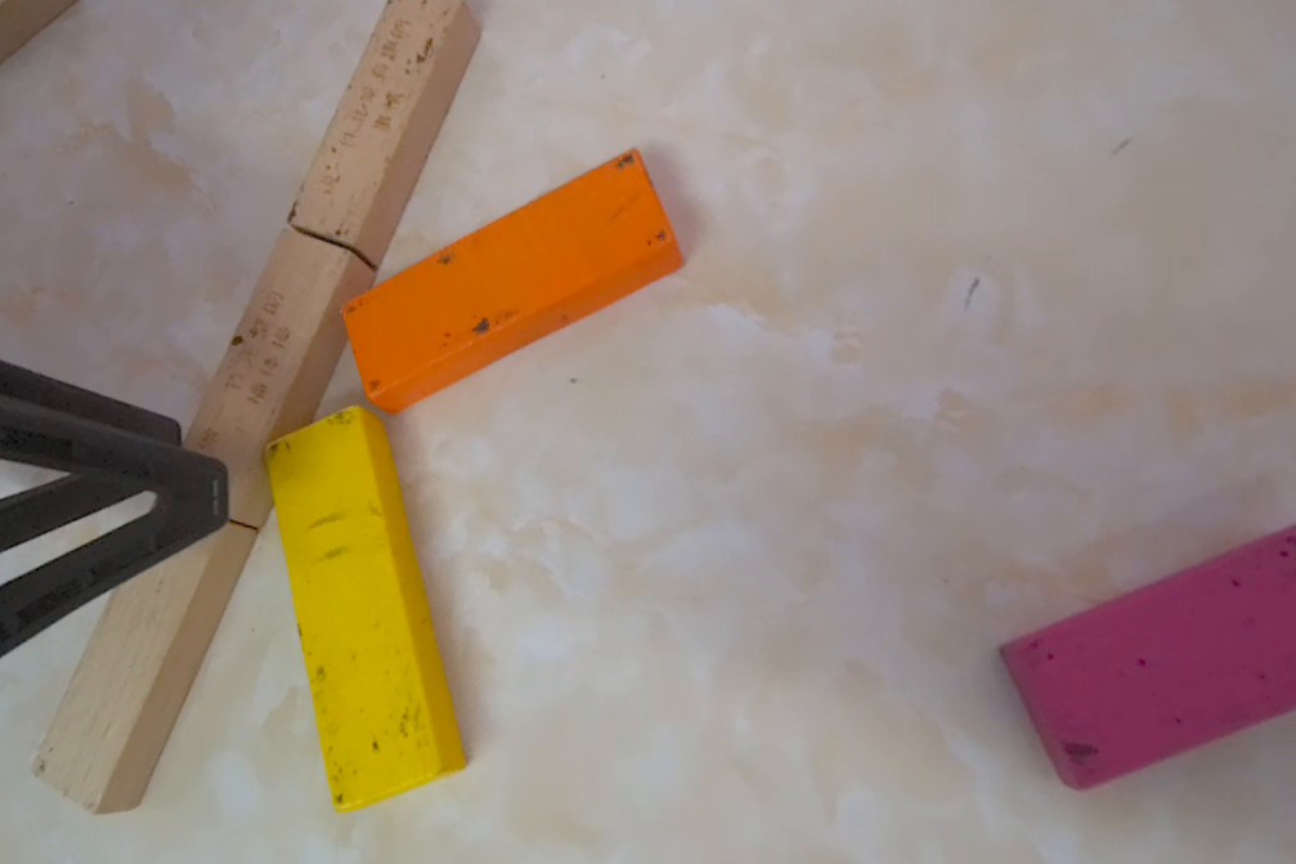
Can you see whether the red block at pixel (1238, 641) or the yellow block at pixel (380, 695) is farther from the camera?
yellow block
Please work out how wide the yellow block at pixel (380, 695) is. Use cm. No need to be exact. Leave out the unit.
3
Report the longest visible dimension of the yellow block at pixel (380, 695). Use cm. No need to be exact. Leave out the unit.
9
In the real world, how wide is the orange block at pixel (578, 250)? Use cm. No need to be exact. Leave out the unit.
3
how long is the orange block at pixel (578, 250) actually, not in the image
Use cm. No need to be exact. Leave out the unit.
9
